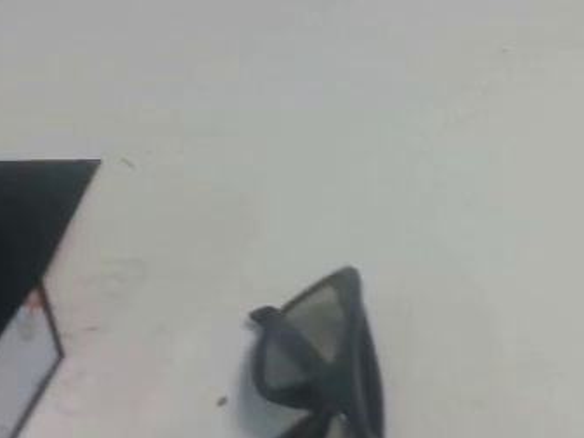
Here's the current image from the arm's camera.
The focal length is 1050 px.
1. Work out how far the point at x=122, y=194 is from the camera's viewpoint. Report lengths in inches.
19.6 in
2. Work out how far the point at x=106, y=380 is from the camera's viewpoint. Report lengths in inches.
15.2 in
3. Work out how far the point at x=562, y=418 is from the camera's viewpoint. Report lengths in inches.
13.2 in
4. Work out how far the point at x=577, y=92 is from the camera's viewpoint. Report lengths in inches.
20.3 in
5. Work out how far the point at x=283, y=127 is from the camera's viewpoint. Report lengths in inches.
20.9 in
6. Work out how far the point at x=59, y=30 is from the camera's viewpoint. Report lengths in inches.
26.6 in
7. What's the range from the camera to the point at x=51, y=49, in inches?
25.6 in
